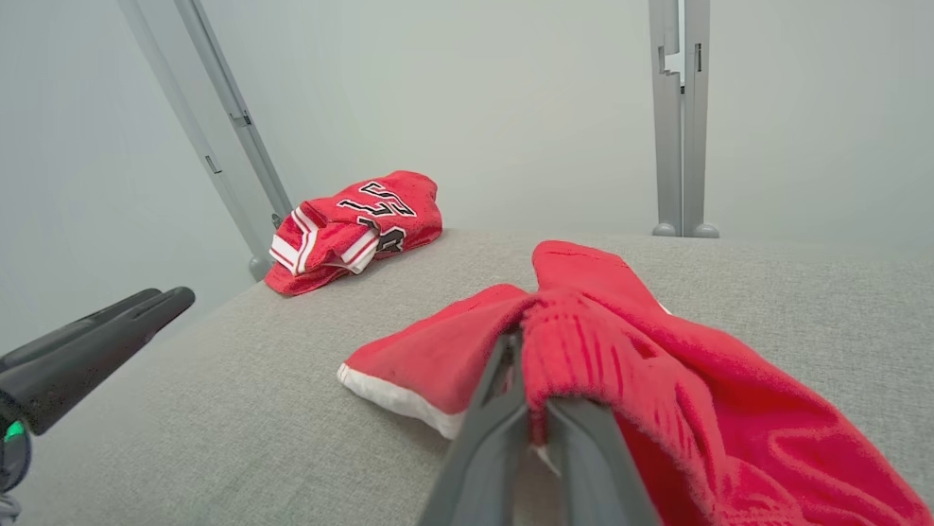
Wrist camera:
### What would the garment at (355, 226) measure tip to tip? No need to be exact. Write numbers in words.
Twenty centimetres

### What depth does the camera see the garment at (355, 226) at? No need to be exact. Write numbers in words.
Fifty centimetres

